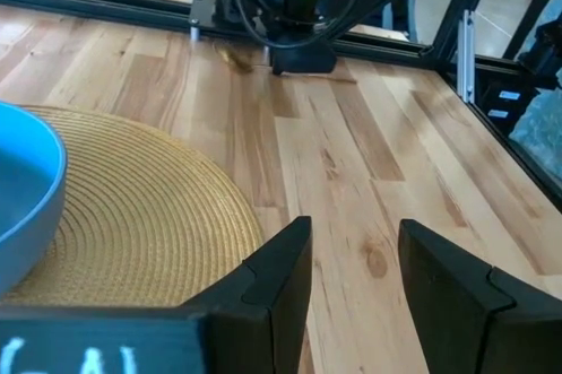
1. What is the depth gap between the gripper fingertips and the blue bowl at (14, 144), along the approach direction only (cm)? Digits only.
13.1
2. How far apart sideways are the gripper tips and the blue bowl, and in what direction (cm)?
21.7 left
